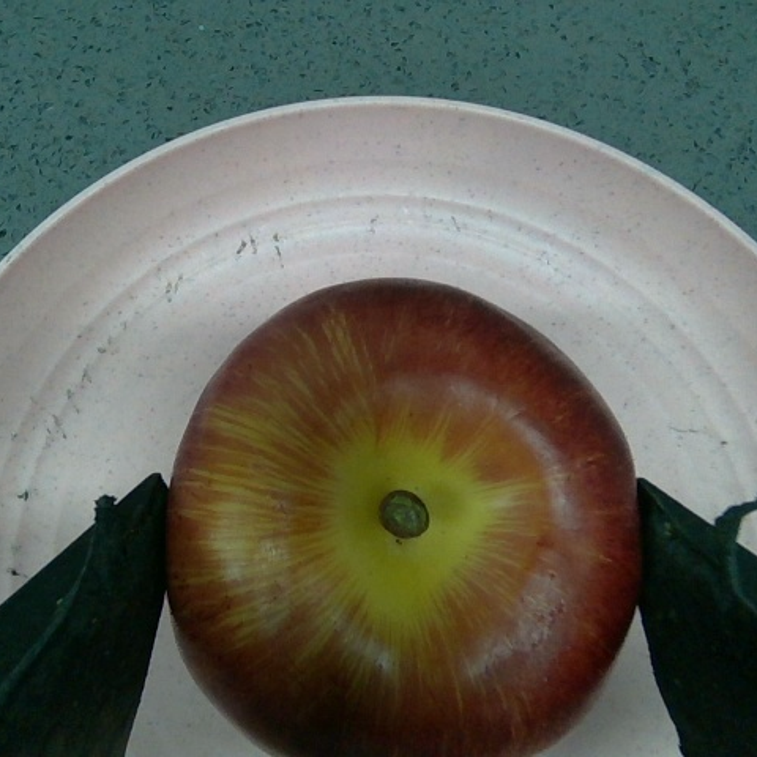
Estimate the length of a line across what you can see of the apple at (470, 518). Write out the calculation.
Actual size ≈ 6.5 cm
Opposite edges: (167, 518), (637, 518)
Size in the image = 637 − 167 = 470 px
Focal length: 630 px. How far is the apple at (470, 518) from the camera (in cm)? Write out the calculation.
Distance = focal length × actual size ÷ size in the image = 630 × 6.5 ÷ 470 = 8.7 cm
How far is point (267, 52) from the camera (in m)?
0.206
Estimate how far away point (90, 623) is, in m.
0.070
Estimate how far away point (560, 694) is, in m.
0.080
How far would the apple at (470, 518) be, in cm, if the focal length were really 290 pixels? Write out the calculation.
Distance = focal length × actual size ÷ size in the image = 290 × 6.5 ÷ 470 = 4.0 cm
